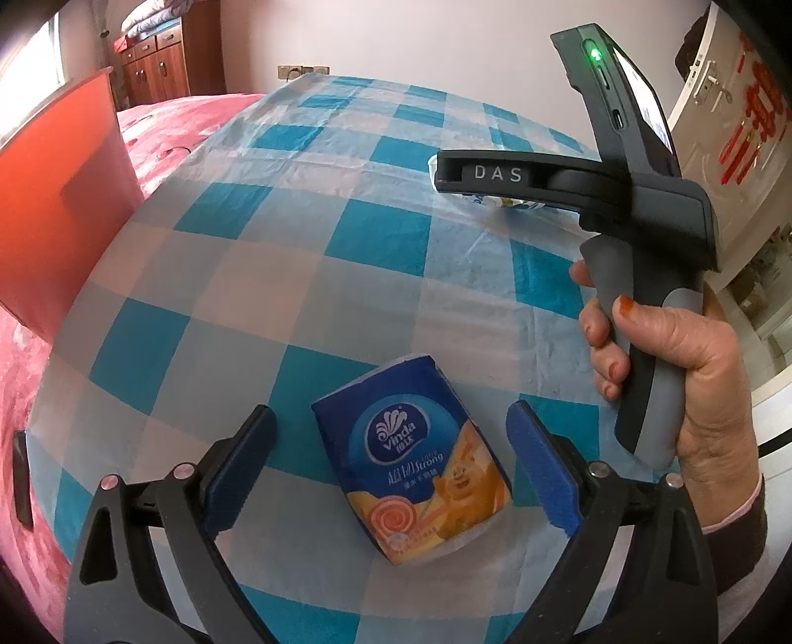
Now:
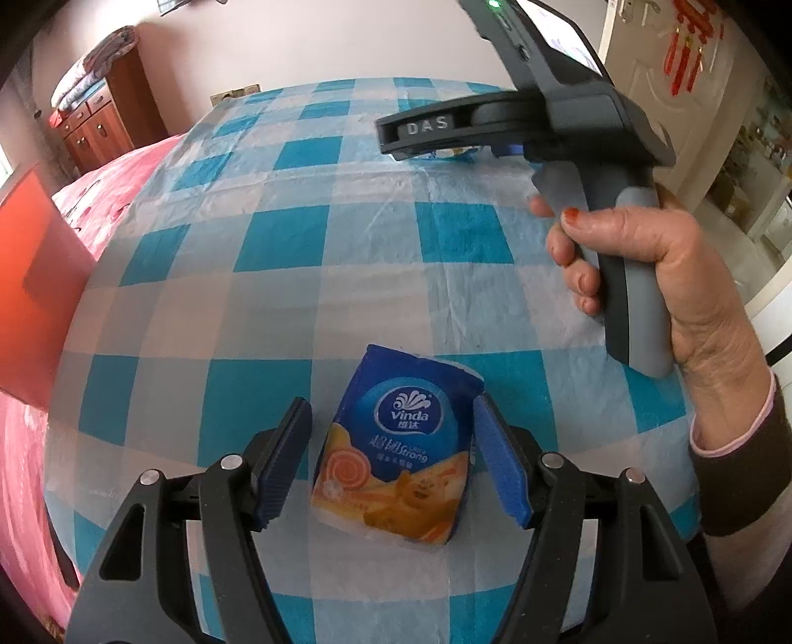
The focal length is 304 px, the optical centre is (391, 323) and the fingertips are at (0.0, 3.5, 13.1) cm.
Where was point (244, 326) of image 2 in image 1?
[330, 316]
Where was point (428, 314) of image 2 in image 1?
[517, 352]
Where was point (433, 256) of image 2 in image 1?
[524, 298]
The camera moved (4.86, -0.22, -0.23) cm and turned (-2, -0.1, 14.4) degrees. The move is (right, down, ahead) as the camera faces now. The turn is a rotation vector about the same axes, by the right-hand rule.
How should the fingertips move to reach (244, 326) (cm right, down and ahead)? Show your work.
Same point in image 1: (330, 316)
Lens distortion: too large to triangulate
Depth by eye: about 14.7 cm
Right of the camera: about -7.7 cm
Down from the camera: about 0.1 cm
From the fingertips = (right, down, depth) - fingertips = (-7.7, 0.1, 14.7) - (0.0, 3.5, 13.1) = (-7.7, -3.4, 1.6) cm
Between the fingers? no
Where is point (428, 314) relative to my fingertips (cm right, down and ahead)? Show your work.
Same point in image 1: (517, 352)
Lens distortion: too large to triangulate
Depth by eye: about 15.1 cm
Right of the camera = (x - centre x) * depth / focal length = (428 - 391) * 15.1 / 304 = 1.8 cm
Down from the camera = (y - centre y) * depth / focal length = (314 - 323) * 15.1 / 304 = -0.4 cm
From the fingertips = (right, down, depth) - fingertips = (1.8, -0.4, 15.1) - (0.0, 3.5, 13.1) = (1.8, -3.9, 2.0) cm
Between the fingers? no
